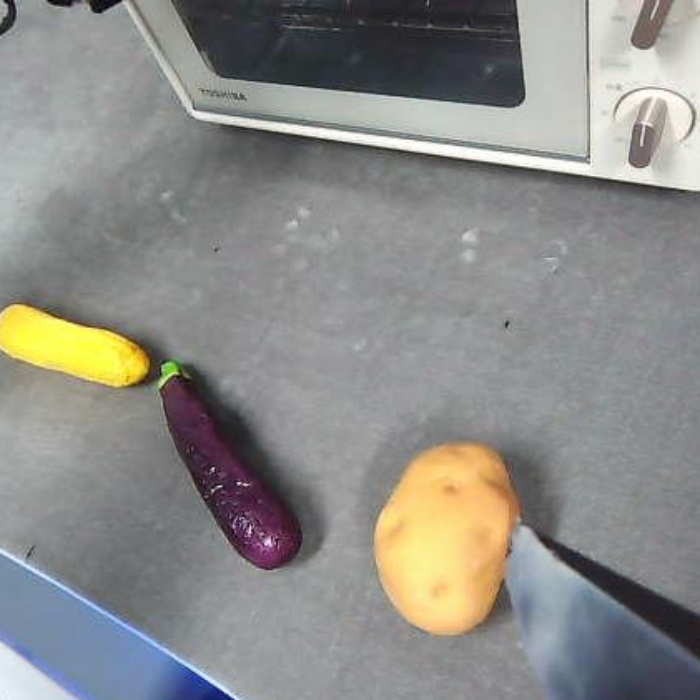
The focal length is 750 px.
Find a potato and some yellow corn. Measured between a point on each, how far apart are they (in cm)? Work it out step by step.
Potato: pixel (448, 536), depth ≈ 34.3 cm
Yellow corn: pixel (72, 345), depth ≈ 51.6 cm
Difference in the image plane ≈ 23.5 cm
Depth difference = 51.6 − 34.3 = 17.3 cm
Distance = √(difference in the image plane² + depth difference²) = √(23.5² + 17.3²) = 29.2 cm
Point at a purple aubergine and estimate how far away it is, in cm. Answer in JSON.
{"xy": [228, 474], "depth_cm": 42.2}
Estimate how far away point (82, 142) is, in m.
0.662
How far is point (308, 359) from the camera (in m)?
0.479
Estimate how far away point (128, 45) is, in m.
0.699
